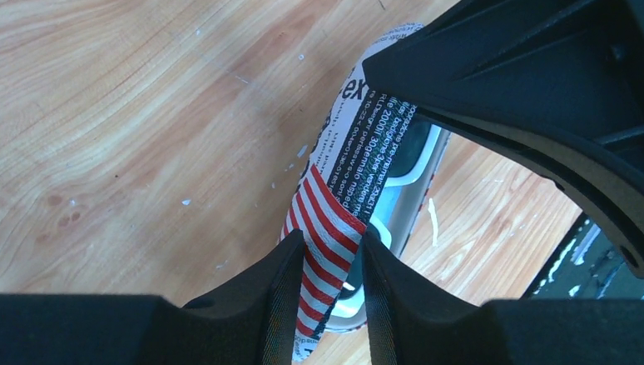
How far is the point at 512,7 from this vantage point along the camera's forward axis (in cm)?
11.8

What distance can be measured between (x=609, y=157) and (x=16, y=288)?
237mm

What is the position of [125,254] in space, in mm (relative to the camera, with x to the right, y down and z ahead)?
(-100, 37, 184)

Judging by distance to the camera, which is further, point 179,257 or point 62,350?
point 179,257

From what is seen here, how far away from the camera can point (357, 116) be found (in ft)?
0.48

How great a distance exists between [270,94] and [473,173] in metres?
0.16

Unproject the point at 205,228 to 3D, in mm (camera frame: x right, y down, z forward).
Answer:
(-64, 25, 197)

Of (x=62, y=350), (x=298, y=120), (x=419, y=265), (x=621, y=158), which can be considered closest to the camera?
(x=62, y=350)

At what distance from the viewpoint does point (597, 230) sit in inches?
12.39

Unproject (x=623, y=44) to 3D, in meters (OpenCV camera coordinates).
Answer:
(0.083, -0.038, 0.096)

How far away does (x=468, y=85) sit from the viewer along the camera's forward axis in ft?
0.39

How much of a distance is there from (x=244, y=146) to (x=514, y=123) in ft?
0.46

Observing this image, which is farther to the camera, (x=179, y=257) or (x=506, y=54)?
(x=179, y=257)

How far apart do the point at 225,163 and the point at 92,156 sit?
6.3cm

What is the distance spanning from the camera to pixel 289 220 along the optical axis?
16.4 centimetres

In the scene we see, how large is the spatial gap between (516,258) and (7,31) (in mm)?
342

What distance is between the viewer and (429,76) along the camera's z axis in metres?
0.13

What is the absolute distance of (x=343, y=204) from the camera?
5.56 inches

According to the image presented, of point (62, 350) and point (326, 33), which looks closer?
point (62, 350)

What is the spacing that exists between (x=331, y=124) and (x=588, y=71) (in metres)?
0.09

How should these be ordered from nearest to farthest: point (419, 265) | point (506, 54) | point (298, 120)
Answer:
1. point (506, 54)
2. point (298, 120)
3. point (419, 265)

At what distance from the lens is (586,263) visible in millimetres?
311

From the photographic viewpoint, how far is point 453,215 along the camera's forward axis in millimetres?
255
